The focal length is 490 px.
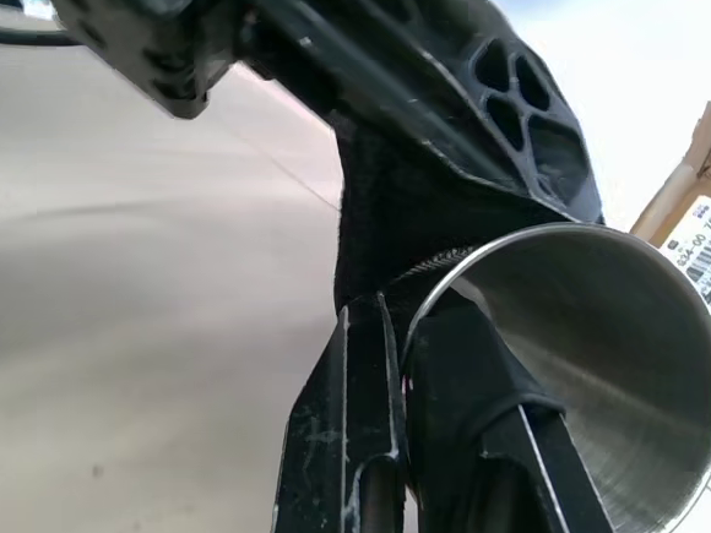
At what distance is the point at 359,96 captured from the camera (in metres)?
0.072

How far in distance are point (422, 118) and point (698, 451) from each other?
0.233 feet

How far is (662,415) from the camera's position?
87 mm

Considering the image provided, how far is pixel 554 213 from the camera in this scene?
2.97 inches

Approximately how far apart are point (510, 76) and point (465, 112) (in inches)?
0.52

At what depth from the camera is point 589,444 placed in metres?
0.094

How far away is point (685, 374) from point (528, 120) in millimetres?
50

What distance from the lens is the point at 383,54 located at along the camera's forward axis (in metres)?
0.072

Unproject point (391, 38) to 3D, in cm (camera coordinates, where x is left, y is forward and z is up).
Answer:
(-0.5, 7.0, 3.3)

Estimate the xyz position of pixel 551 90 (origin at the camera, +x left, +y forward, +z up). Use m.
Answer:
(-0.033, 0.084, 0.030)

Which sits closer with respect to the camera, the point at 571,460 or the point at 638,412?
the point at 571,460

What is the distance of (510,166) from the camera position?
0.242 ft

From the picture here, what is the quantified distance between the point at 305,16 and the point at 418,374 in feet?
0.174

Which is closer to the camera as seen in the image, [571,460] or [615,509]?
[571,460]

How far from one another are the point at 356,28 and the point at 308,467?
0.060m

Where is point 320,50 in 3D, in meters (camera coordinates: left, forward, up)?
(0.005, 0.070, 0.031)

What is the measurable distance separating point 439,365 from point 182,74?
0.063 m

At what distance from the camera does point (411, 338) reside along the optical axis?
2.71 inches

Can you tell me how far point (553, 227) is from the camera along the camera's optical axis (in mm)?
71

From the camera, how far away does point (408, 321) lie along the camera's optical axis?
0.233 ft

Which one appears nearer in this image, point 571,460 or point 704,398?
point 571,460
